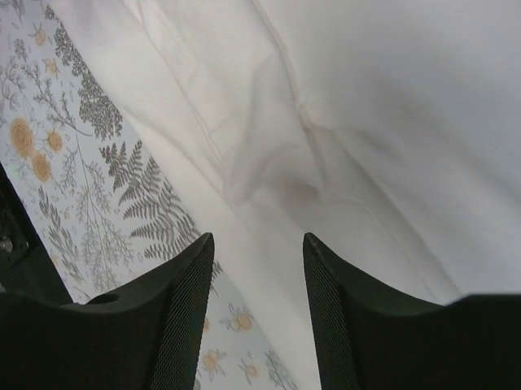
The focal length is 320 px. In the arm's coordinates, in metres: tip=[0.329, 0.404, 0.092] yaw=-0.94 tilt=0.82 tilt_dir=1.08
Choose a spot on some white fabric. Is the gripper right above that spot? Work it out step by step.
White fabric: at (259, 101)
Where the gripper would land: (302, 213)
Offset right in the picture: about -0.028 m
Offset up in the picture: about 0.071 m
Picture right, in the arm's axes = (cos(yaw), sin(yaw)) = (cos(-0.94), sin(-0.94)) = (0.590, -0.808)
Picture up, in the arm's axes = (-sin(yaw), cos(yaw)) = (0.808, 0.590)
Move = offset right * picture right + offset up * picture up = -0.028 * (0.590, -0.808) + 0.071 * (0.808, 0.590) = (0.041, 0.065) m
New position = tip + move = (0.329, 0.404) + (0.041, 0.065) = (0.370, 0.469) m
Distance to move = sqrt(0.041^2 + 0.065^2) = 0.077 m
Lined up (within 0.02 m)? 0.077 >= 0.02, so no
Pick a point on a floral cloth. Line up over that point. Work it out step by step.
Floral cloth: at (109, 218)
Where the gripper would land: (302, 213)
Offset right in the picture: about -0.185 m
Offset up in the picture: about -0.022 m
Picture right, in the arm's axes = (cos(yaw), sin(yaw)) = (cos(-0.94), sin(-0.94)) = (0.590, -0.808)
Picture up, in the arm's axes = (-sin(yaw), cos(yaw)) = (0.808, 0.590)
Move = offset right * picture right + offset up * picture up = -0.185 * (0.590, -0.808) + (-0.022) * (0.808, 0.590) = (-0.127, 0.137) m
New position = tip + move = (0.329, 0.404) + (-0.127, 0.137) = (0.202, 0.541) m
Distance to move = sqrt((-0.127)^2 + 0.137^2) = 0.187 m
Lined up before the move (within 0.02 m)? 0.187 >= 0.02, so no
